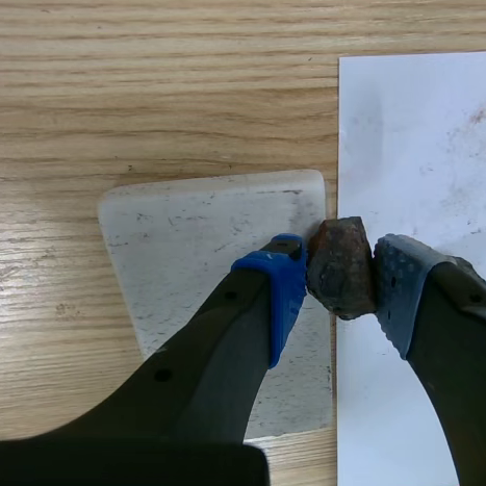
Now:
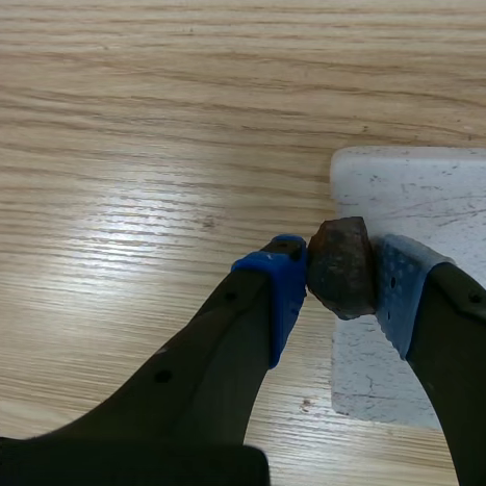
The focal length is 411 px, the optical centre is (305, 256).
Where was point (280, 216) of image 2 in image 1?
[68, 263]
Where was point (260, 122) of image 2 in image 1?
[19, 171]
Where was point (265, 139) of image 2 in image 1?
[30, 188]
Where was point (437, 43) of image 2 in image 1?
[176, 83]
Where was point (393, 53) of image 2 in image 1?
[137, 95]
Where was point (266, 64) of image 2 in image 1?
[8, 113]
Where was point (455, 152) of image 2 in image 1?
[214, 182]
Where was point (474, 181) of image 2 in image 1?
[233, 207]
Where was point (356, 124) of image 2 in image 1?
[120, 164]
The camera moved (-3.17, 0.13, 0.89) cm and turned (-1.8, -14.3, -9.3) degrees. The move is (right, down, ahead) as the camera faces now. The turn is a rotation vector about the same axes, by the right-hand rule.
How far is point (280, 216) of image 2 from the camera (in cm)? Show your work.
Match in image 1: (68, 263)
Lens distortion: small
Without the rotation = (68, 263) rotated by (1.8, 14.3, 9.3) degrees = (192, 223)
Parallax in x = 192 - 280 = -88 px
Pixels from centre = 192 - 305 = -113 px
Depth = (focal length · move right - pixels from centre · move ahead) / parallax = (411 · (-3.17) - (-113) · 0.89) / (-88) = (-1302.87 - (-100.57)) / (-88) = -1202.3 / (-88) = 13.7 cm
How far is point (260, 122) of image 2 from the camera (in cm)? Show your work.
Match in image 1: (19, 171)
Lens distortion: small
Without the rotation = (19, 171) rotated by (1.8, 14.3, 9.3) degrees = (165, 136)
Parallax in x = 165 - 260 = -95 px
Pixels from centre = 165 - 305 = -140 px
Depth = (focal length · move right - pixels from centre · move ahead) / parallax = (411 · (-3.17) - (-140) · 0.89) / (-95) = (-1302.87 - (-124.6)) / (-95) = -1178.27 / (-95) = 12.4 cm
